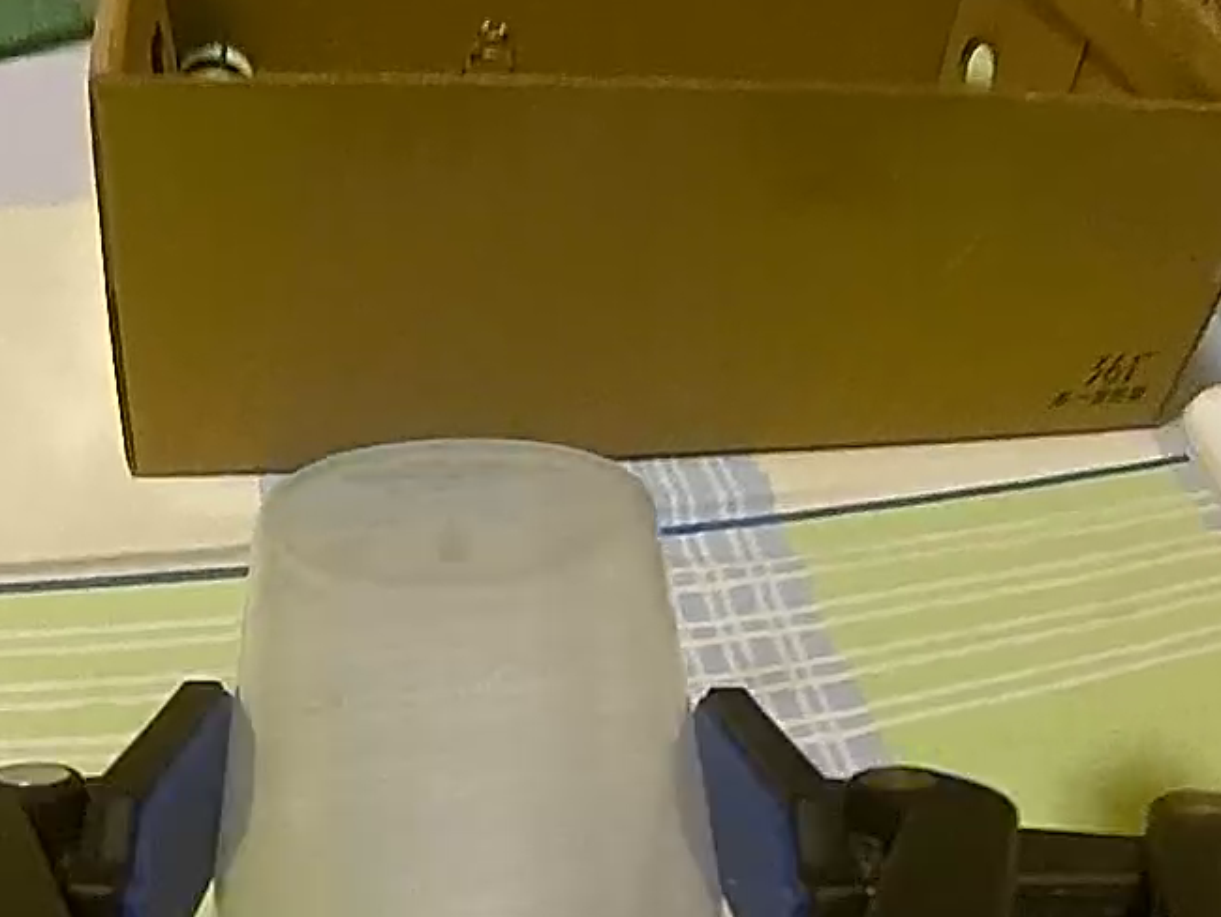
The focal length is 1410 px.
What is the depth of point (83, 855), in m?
0.098
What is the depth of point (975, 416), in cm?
41.6
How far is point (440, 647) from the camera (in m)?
0.134
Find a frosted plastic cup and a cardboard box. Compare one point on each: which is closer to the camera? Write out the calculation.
Frosted plastic cup: at (470, 863), depth ≈ 11.4 cm
Cardboard box: at (731, 209), depth ≈ 34.4 cm
Compare the depths: 11.4 < 34.4
Answer: frosted plastic cup
